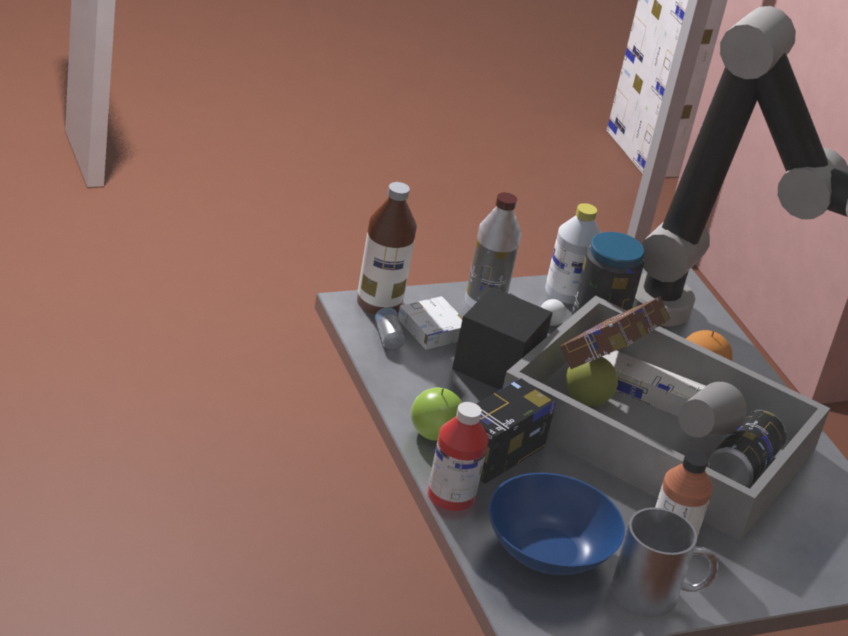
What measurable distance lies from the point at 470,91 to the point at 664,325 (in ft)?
7.068

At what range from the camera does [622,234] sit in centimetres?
269.0

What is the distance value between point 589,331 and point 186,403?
124.6 cm

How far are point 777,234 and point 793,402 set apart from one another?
1.437 meters

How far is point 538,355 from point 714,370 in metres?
0.267

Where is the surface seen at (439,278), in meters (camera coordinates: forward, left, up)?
(4.034, -0.036, 0.088)

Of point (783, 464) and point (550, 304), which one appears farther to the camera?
point (550, 304)

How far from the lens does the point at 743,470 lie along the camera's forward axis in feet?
7.913

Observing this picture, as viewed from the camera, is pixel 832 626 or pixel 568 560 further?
pixel 832 626

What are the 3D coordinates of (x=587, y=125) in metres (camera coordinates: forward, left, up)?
(4.743, -0.431, 0.508)

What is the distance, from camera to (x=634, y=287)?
267.0cm

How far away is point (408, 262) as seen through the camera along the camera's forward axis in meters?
2.627

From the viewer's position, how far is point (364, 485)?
3.413 meters

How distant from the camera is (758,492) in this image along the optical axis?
233.4cm

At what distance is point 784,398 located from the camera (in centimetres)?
253.4

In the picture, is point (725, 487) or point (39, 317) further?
point (39, 317)

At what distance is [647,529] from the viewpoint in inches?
88.37
